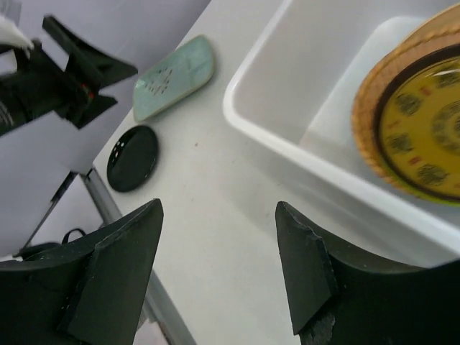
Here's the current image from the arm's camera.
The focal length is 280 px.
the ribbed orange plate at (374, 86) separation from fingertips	242 mm.
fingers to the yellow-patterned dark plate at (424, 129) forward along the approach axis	120 mm.
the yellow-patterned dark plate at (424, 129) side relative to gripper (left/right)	Right.
